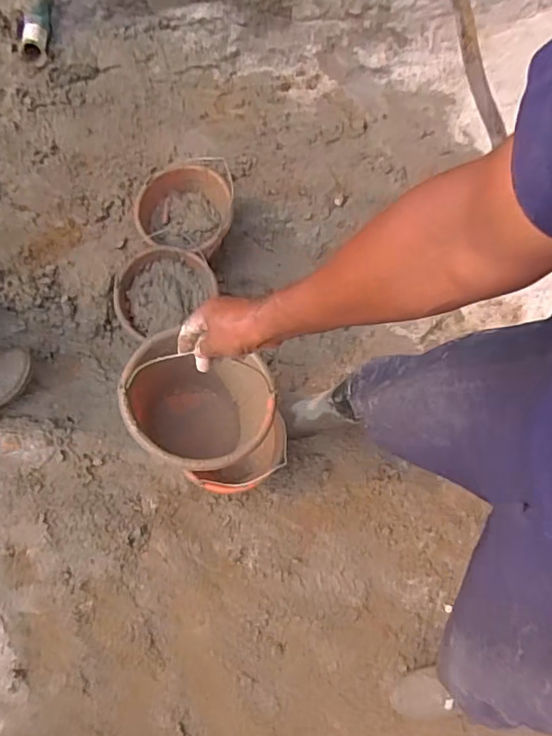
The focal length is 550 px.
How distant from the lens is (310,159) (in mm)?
1711

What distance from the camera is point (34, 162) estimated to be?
5.511 ft

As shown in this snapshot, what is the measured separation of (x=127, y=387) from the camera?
85.5 centimetres

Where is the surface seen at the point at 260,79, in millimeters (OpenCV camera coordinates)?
(-59, -848, 1776)

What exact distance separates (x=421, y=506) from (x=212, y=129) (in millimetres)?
1237

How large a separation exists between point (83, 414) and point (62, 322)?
26.8 cm

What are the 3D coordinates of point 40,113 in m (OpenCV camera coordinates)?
(-0.715, -0.747, 1.715)

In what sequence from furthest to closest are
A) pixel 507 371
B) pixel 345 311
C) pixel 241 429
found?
pixel 241 429 → pixel 507 371 → pixel 345 311

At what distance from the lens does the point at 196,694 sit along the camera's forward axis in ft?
3.832

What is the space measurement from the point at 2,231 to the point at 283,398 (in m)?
0.944

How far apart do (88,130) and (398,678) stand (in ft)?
5.628

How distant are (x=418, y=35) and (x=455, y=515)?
137.2 cm

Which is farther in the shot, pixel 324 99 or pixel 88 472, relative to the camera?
pixel 324 99

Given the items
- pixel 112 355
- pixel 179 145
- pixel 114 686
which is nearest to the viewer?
pixel 114 686

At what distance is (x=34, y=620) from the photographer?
47.44 inches

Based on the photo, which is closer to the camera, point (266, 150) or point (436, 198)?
point (436, 198)

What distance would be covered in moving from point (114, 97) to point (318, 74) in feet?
2.004

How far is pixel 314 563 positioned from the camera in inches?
50.20

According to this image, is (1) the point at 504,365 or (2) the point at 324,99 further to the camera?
(2) the point at 324,99

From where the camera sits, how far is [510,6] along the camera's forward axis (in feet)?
5.645

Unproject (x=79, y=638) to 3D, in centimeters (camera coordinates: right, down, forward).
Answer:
(-46.0, 63.2, 119.2)

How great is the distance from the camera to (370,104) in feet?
5.800

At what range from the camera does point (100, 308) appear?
150.7 centimetres
